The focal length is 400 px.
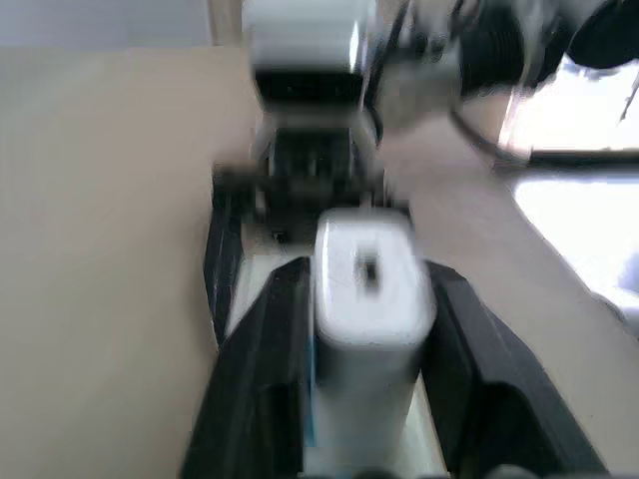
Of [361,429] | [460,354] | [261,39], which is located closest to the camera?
[460,354]

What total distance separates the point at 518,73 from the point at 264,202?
0.189m

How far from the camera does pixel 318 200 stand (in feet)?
0.590

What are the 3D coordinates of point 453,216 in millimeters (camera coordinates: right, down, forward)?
(88, -16, 257)

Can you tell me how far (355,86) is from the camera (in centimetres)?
15.3

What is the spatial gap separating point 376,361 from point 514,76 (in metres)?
0.245

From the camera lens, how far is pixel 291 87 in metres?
0.153

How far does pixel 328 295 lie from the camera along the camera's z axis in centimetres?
7.8

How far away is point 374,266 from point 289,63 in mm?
91

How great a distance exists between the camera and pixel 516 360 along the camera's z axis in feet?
0.204

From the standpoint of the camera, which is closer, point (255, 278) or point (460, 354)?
point (460, 354)

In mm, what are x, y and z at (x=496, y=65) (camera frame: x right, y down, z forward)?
(110, -110, 243)

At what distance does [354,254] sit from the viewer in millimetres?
87

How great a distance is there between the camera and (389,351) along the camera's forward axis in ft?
0.237

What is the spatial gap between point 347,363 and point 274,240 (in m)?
0.121

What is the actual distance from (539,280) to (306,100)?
154 mm

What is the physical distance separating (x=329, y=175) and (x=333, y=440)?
11.6 cm

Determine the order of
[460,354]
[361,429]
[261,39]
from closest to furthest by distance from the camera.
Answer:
1. [460,354]
2. [361,429]
3. [261,39]

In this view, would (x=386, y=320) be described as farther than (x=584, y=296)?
No

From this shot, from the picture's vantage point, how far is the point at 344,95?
0.159 metres

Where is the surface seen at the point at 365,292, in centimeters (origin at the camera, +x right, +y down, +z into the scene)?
(0.9, 1.0, 7.9)

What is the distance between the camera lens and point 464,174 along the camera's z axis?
30.0cm
